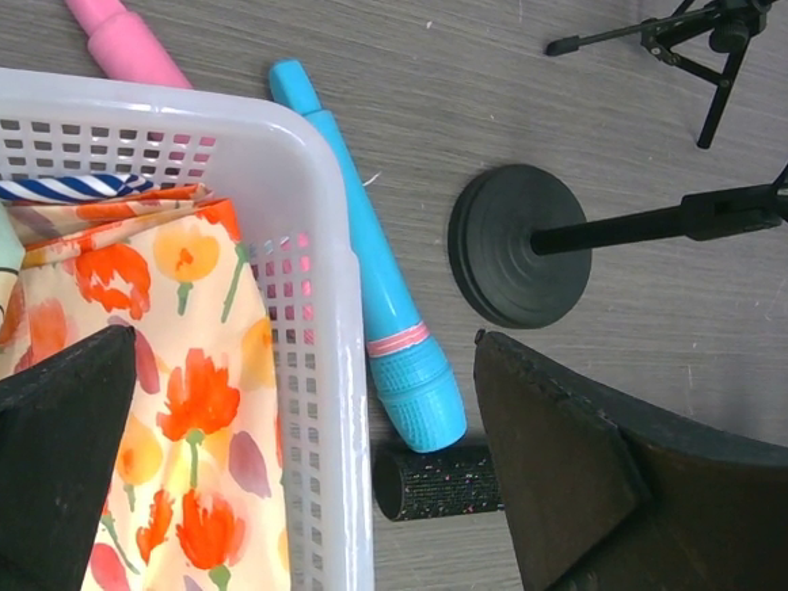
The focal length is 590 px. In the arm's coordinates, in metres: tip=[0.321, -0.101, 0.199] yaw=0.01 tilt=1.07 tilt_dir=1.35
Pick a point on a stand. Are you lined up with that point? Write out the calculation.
Stand: at (730, 18)
Where the gripper would land if lowered straight down: (212, 345)
Offset right in the image ≈ 0.340 m
Offset up in the image ≈ 0.218 m
Image right, in the arm's axes = (cos(yaw), sin(yaw)) = (cos(0.01), sin(0.01)) = (1.000, 0.010)
Image up, in the arm's axes = (-sin(yaw), cos(yaw)) = (-0.010, 1.000)
Move = offset right × image right + offset up × image up = 0.340 × (1.000, 0.010) + 0.218 × (-0.010, 1.000) = (0.338, 0.221) m
Target = tip + move = (0.321, -0.101) + (0.338, 0.221) = (0.659, 0.120) m
Length of the move = √(0.338² + 0.221²) = 0.404 m
Lined up (within 0.02 m)? 0.404 ≥ 0.02, so no
